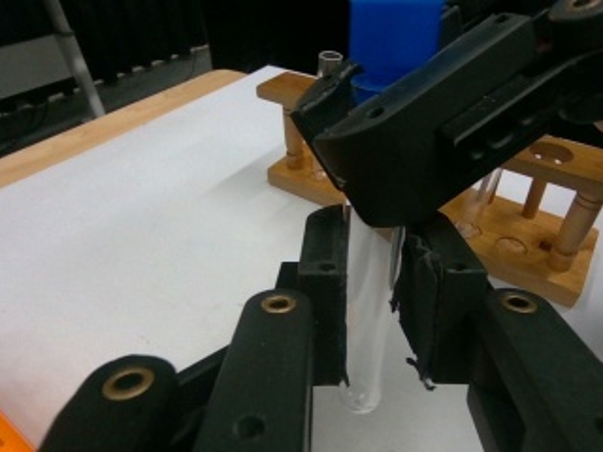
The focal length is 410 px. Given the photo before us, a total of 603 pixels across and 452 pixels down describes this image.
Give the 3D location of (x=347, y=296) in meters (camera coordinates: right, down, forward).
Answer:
(0.010, 0.015, 0.086)

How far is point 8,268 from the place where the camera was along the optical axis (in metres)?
0.291

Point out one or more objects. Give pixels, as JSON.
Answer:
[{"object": "clear test tube", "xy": [366, 311]}]

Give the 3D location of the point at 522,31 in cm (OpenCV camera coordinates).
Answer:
(3.7, -3.3, 6.5)

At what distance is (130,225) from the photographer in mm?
320

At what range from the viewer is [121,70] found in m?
2.177

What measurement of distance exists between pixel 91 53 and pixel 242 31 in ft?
3.666

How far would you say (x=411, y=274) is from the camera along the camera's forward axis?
3.33 inches

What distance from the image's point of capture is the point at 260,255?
0.287 meters

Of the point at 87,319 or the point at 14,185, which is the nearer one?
the point at 87,319

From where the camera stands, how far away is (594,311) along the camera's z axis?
0.233 m

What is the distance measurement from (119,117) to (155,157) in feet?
0.506

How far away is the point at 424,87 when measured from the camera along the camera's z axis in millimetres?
66

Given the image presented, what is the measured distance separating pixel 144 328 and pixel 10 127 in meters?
2.023

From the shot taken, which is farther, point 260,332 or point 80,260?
point 80,260

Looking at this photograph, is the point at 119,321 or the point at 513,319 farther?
the point at 119,321

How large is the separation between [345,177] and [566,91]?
41 mm

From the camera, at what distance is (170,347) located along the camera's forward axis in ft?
0.771
